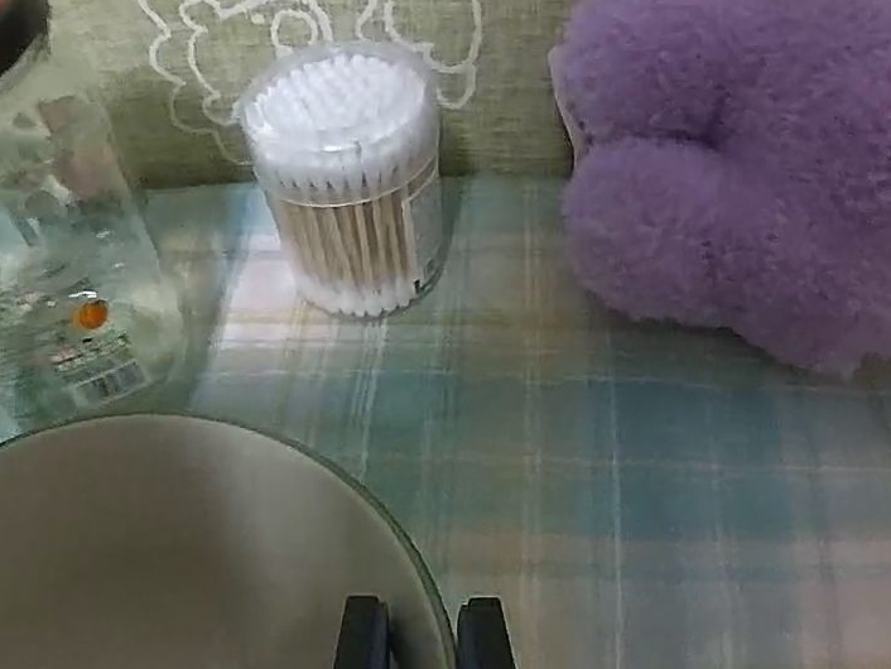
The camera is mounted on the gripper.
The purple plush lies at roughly 0.185 meters from the camera.
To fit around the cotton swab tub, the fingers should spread 0.052 meters.
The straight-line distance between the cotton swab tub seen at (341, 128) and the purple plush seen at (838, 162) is 0.140 meters.
